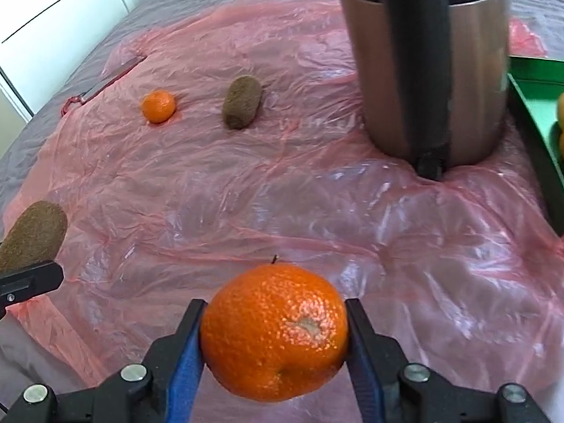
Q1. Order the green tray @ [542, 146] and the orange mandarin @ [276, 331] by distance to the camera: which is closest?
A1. orange mandarin

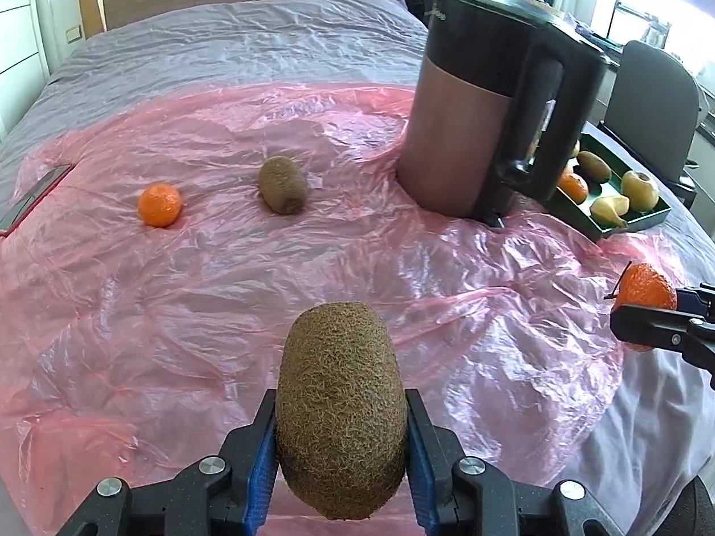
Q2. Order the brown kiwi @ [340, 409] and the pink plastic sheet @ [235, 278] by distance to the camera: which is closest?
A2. brown kiwi

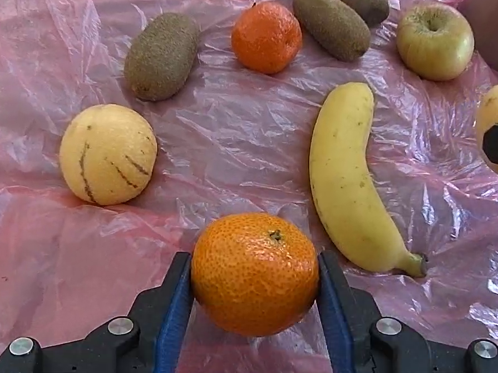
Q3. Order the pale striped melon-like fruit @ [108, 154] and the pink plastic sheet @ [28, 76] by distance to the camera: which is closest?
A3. pale striped melon-like fruit

